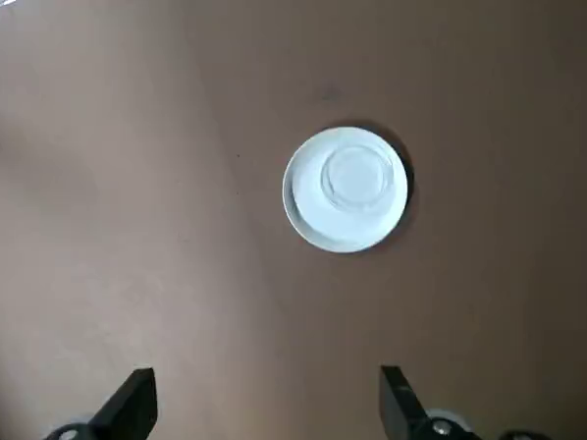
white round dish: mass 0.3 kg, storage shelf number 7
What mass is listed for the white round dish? The listed mass is 0.3 kg.
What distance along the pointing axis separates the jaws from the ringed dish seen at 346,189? 43.3 cm.
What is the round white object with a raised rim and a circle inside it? It looks like a small white dish or saucer, with a clear or white round piece inside it.
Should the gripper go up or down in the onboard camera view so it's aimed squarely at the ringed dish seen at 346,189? Up.
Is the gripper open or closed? The gripper is open, with its two black fingers spread wide apart.
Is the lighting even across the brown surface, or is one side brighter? The lighting is uneven, with the left side brighter than the right.
